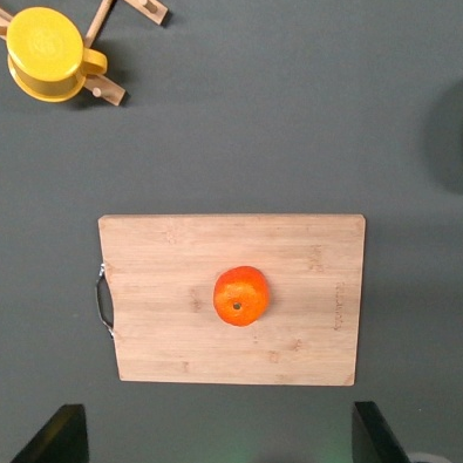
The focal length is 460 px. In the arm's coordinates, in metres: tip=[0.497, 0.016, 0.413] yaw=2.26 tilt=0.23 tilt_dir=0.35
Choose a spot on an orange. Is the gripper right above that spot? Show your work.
Orange: pixel (242, 290)
Where the gripper would land: (267, 208)
Offset right in the image ≈ -0.027 m
Offset up in the image ≈ -0.084 m
Image right, in the arm's axes = (cos(yaw), sin(yaw)) = (cos(2.26), sin(2.26)) = (-0.636, 0.772)
Image up, in the arm's axes = (-sin(yaw), cos(yaw)) = (-0.772, -0.636)
Move = offset right · image right + offset up · image up = -0.027 · (-0.636, 0.772) + (-0.084) · (-0.772, -0.636) = (0.082, 0.033) m
Goal = tip + move = (0.497, 0.016) + (0.082, 0.033) = (0.579, 0.049) m
Distance to move = √(0.082² + 0.033²) = 0.088 m
Lined up (within 0.02 m)? 0.088 ≥ 0.02, so no
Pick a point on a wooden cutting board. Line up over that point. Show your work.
Wooden cutting board: pixel (164, 261)
Where the gripper would land: (267, 208)
Offset right in the image ≈ -0.131 m
Offset up in the image ≈ -0.067 m
Image right, in the arm's axes = (cos(yaw), sin(yaw)) = (cos(2.26), sin(2.26)) = (-0.636, 0.772)
Image up, in the arm's axes = (-sin(yaw), cos(yaw)) = (-0.772, -0.636)
Move = offset right · image right + offset up · image up = -0.131 · (-0.636, 0.772) + (-0.067) · (-0.772, -0.636) = (0.135, -0.059) m
Goal = tip + move = (0.497, 0.016) + (0.135, -0.059) = (0.632, -0.043) m
Distance to move = √(0.135² + (-0.059)²) = 0.147 m
Lined up before moving (within 0.02 m)? 0.147 ≥ 0.02, so no
